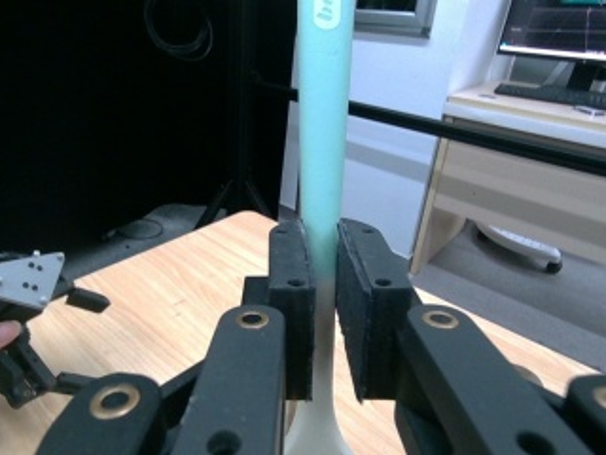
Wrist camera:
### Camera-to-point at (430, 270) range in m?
1.77 m.

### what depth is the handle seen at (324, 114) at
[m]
0.09 m.

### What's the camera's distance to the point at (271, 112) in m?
1.58 m.

